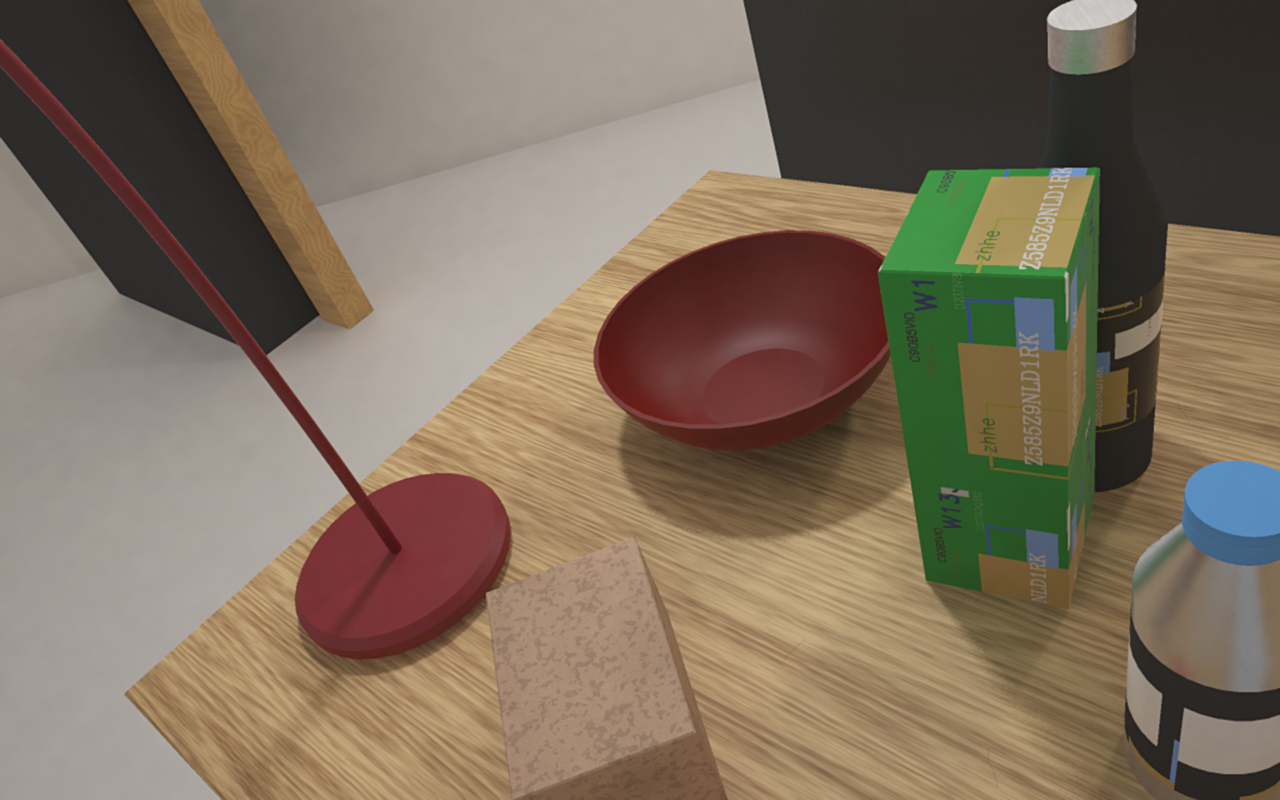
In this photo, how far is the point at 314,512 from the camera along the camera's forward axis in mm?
1752

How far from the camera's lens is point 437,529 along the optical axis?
22.41 inches

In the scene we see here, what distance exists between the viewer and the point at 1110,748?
38.3cm

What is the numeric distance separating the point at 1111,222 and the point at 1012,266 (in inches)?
3.32

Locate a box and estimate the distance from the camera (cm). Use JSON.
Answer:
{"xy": [998, 374], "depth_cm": 36.1}

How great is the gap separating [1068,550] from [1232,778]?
10.4cm

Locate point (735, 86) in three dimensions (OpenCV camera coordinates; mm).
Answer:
(264, -866, 2646)

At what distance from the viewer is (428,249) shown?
2.430m

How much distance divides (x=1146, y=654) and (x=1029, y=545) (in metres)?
0.099

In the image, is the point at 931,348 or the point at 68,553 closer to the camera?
the point at 931,348

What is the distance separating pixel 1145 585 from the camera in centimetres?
31.2

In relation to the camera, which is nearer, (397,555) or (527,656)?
(527,656)

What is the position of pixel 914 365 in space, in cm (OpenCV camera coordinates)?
(10.8, -1.4, 37.6)

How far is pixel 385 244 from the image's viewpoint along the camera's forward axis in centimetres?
252.5

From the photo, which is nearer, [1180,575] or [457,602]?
[1180,575]

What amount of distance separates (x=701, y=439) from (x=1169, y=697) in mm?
257

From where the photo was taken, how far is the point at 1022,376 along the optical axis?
356 mm

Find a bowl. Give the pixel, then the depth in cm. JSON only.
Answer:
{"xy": [748, 339], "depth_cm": 64.1}

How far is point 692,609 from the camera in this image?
0.494 meters
